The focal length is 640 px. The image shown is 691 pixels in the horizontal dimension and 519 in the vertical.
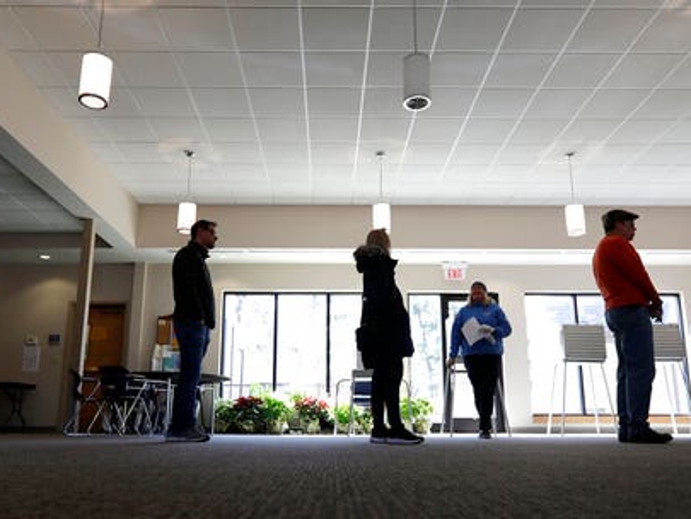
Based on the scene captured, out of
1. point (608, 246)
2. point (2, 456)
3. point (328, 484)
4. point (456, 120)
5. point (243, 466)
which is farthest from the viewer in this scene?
point (456, 120)

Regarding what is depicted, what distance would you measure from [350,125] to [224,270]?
143 inches

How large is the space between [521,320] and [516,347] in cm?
39

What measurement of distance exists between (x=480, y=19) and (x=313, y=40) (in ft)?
3.86

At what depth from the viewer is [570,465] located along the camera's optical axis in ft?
5.69

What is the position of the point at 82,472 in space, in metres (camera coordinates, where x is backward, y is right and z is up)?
(-1.60, -0.65, -0.53)

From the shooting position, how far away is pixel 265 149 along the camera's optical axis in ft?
21.5

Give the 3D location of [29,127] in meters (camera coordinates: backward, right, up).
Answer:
(-5.20, -2.54, 1.07)

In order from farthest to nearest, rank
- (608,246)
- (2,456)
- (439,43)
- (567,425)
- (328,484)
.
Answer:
(567,425) → (439,43) → (608,246) → (2,456) → (328,484)

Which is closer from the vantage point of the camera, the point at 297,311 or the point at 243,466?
the point at 243,466

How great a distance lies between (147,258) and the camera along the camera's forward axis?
8.67 metres

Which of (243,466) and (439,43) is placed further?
(439,43)

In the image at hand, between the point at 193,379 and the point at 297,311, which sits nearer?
the point at 193,379

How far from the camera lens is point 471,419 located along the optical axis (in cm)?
838

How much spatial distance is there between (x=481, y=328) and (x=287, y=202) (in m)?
3.99

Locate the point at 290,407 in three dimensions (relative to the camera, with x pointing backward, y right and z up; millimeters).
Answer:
(-8078, -688, -1871)

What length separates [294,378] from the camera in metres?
8.62

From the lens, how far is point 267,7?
4.20 meters

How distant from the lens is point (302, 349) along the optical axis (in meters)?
8.72

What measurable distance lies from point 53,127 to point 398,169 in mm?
3455

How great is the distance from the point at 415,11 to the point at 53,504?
12.7 feet

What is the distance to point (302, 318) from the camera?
8.83 m

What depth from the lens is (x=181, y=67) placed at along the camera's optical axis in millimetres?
4952
